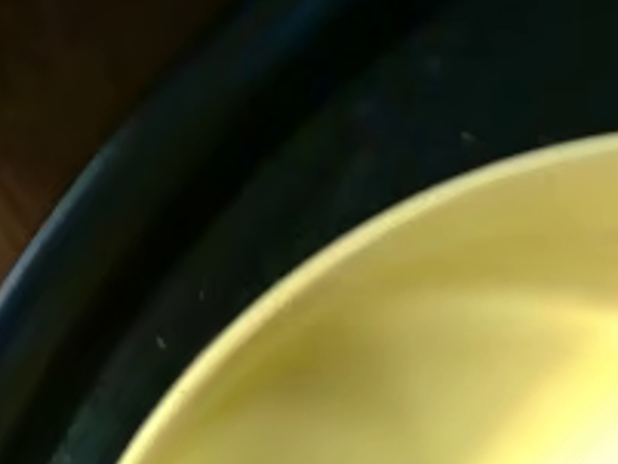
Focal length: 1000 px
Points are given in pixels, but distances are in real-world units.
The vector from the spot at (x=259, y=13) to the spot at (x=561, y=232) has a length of 4.3 cm.
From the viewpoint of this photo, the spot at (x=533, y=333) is 13.1 cm away.
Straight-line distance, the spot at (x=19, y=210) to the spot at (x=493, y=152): 6.0 cm.
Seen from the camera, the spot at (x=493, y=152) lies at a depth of 13.6 cm.
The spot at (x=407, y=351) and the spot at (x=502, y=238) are 1.7 cm apart.
